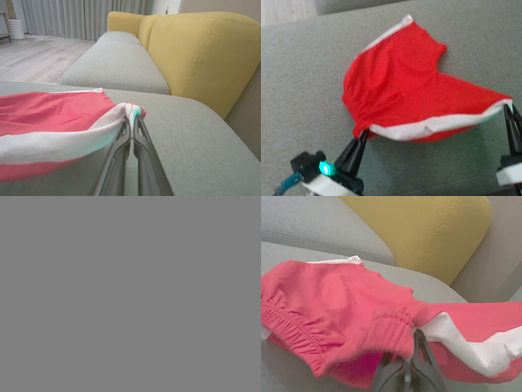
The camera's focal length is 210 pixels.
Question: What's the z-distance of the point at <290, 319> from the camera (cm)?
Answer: 16.6 cm

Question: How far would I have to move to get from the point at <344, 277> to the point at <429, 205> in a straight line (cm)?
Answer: 55.5 cm

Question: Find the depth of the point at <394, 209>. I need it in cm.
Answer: 88.2 cm

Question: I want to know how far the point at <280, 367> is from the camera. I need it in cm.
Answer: 18.0 cm

